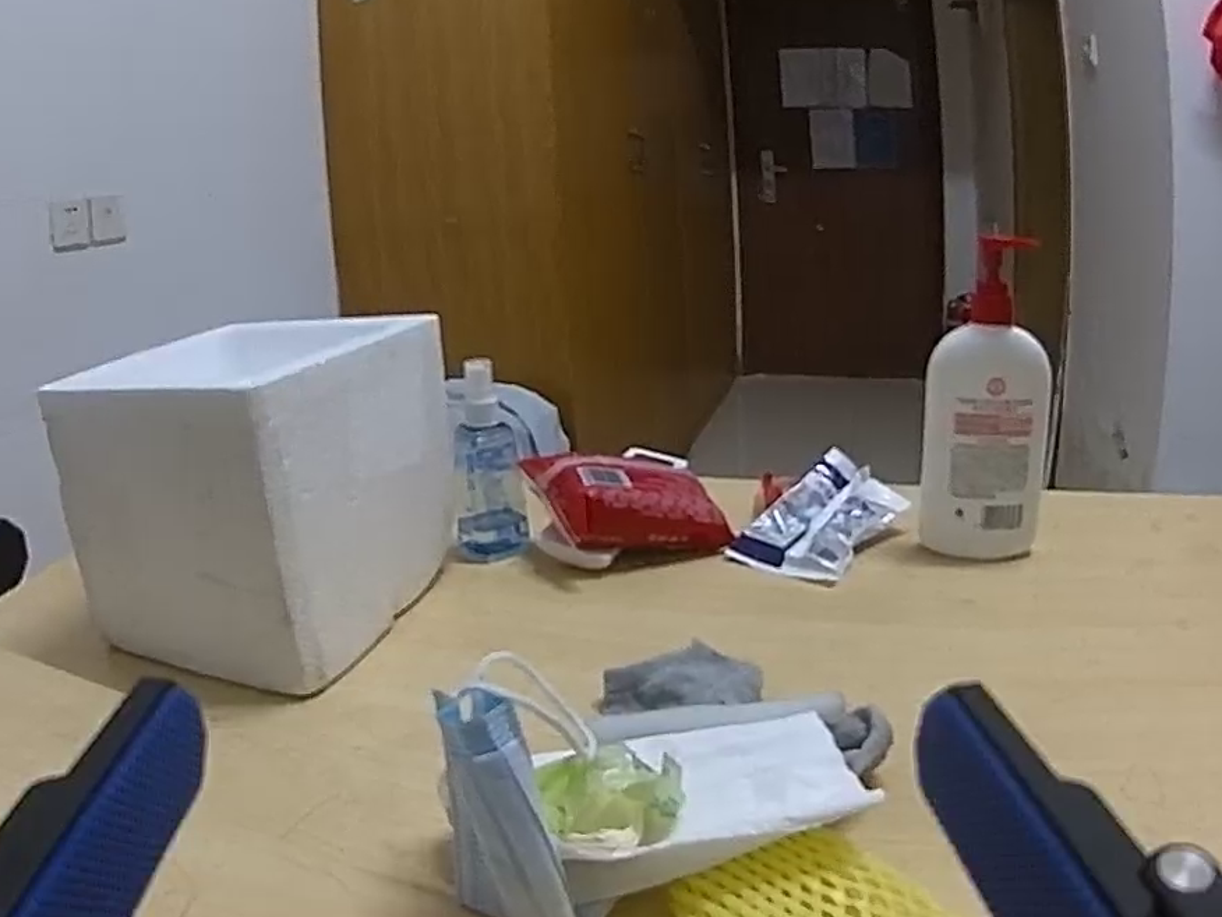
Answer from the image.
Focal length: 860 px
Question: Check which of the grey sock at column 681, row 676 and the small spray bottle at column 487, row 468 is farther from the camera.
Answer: the small spray bottle

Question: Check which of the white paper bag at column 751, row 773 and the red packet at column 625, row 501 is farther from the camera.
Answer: the red packet

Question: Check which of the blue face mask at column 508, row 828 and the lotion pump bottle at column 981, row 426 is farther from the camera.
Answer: the lotion pump bottle

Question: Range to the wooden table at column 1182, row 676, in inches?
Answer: 13.2 in

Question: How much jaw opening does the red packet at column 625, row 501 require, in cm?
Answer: 6.2 cm

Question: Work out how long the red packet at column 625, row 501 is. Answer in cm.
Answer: 10.8 cm

